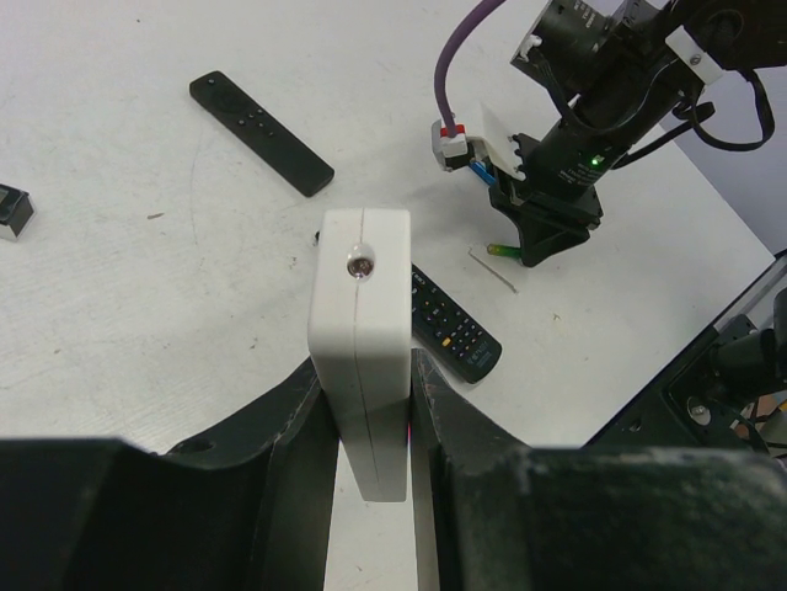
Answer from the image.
> Find a green battery. Give the pixel, then the depth in inches.
(x=496, y=250), 19.1 inches
> Where in the image can you see a slim black remote?
(x=262, y=132)
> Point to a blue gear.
No blue gear in this image.
